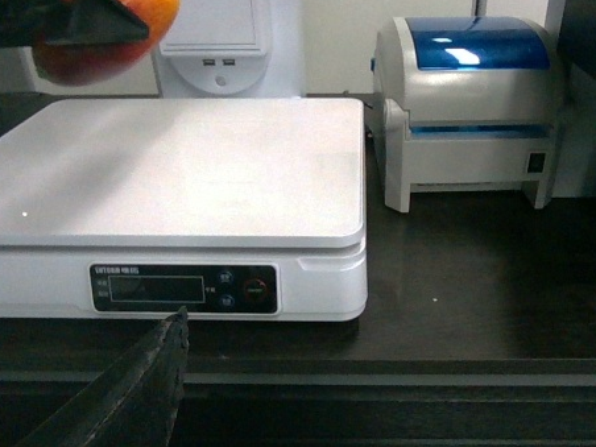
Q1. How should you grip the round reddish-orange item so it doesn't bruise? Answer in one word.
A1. Gently

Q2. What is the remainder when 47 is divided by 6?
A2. The remainder is 5

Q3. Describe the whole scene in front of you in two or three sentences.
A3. A white digital scale with a wide flat platform sits on a dark, glossy counter. To its right is a pale machine with a blue lid, and a blurry reddish-orange round object is up at the top left. Part of a black object also pokes in at the bottom left.

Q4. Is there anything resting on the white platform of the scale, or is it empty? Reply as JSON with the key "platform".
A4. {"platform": "empty"}

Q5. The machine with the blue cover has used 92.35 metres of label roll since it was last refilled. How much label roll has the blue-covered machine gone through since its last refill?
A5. 92.35 metres

Q6. How much should the claw move across and up or down to aim at the point near x=147, y=1, in millimetres?
A6. left by 149 / up by 11

